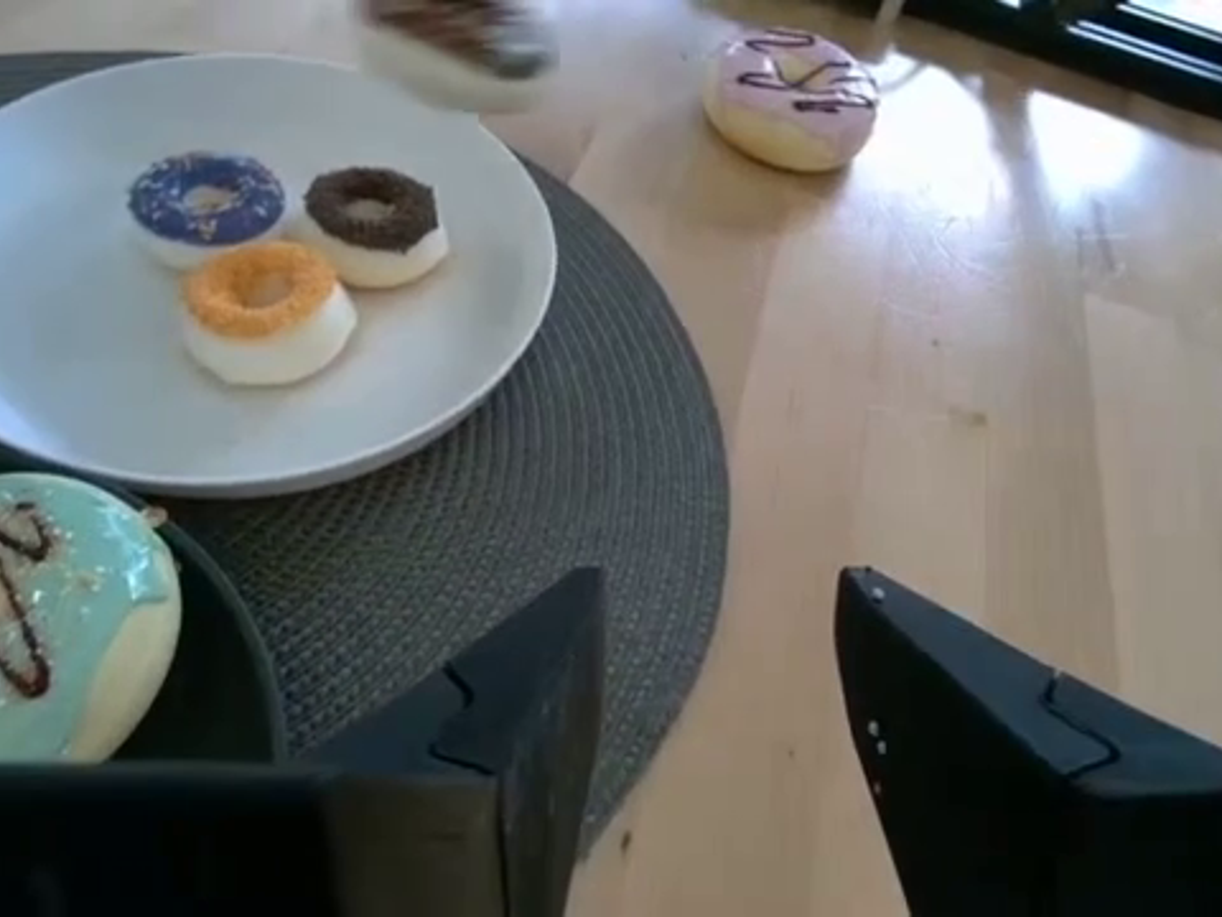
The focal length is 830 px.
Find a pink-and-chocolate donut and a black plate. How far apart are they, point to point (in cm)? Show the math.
Pink-and-chocolate donut: at (790, 92), depth ≈ 37.7 cm
Black plate: at (215, 717), depth ≈ 18.6 cm
Offset in the image plane ≈ 28.1 cm
Depth offset = 37.7 - 18.6 = 19.1 cm
Total distance = sqrt(offset in the image plane^2 + depth offset^2) = sqrt(28.1^2 + 19.1^2) = 34.0 cm
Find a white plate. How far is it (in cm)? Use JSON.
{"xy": [26, 301], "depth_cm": 25.3}
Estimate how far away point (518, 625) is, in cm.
8.6
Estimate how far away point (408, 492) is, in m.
0.248
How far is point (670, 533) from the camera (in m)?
0.259
